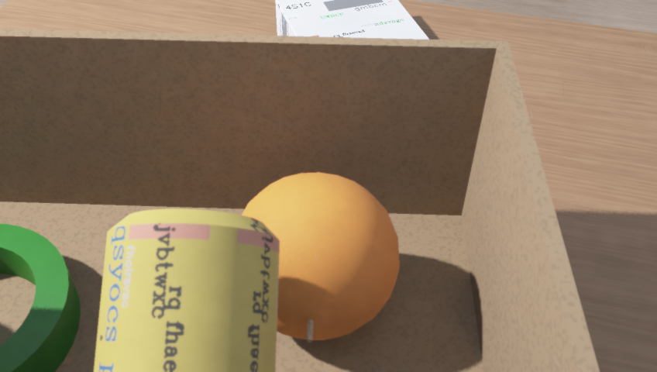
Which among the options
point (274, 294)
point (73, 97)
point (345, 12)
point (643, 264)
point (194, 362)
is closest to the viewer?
point (194, 362)

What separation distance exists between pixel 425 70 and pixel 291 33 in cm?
18.9

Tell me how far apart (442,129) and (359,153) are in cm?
4.7

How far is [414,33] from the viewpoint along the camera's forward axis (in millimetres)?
490

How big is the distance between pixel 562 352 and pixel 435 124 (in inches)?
6.56

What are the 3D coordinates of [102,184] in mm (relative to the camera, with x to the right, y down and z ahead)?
(-132, -1, 398)

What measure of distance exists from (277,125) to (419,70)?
0.265 ft

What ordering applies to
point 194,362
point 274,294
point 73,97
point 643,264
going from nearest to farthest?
point 194,362, point 274,294, point 73,97, point 643,264

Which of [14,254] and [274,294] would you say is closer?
[274,294]

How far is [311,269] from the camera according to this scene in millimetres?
290

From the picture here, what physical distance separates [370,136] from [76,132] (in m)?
0.161

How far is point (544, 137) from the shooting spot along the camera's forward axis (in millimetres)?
462

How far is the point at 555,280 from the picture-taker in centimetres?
22.5

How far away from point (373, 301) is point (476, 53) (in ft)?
0.419

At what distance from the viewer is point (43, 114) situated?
362 mm

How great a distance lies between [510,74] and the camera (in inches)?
12.15

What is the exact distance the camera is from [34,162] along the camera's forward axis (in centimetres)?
38.7

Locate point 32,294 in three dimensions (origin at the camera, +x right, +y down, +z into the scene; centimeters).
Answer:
(-15.8, 5.8, 36.3)

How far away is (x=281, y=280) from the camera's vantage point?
293 mm

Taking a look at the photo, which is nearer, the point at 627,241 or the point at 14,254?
the point at 14,254

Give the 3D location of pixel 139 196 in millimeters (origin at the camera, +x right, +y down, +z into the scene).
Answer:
(-112, 6, 404)

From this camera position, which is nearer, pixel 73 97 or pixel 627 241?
pixel 73 97

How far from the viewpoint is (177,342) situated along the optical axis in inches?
8.37
